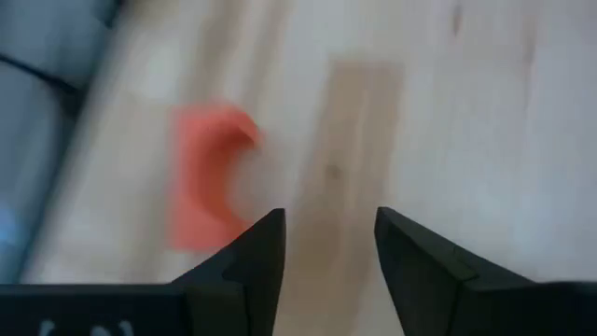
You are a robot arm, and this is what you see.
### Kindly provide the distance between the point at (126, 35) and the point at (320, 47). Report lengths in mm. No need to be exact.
128 millimeters.

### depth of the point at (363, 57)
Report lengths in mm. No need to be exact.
143 millimeters.

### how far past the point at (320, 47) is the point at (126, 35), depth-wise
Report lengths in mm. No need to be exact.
38 millimeters.

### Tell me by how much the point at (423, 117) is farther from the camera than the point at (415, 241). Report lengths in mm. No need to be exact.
54 millimeters.

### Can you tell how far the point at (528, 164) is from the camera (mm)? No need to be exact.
116 millimeters.

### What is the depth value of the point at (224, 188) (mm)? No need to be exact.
145 millimeters.

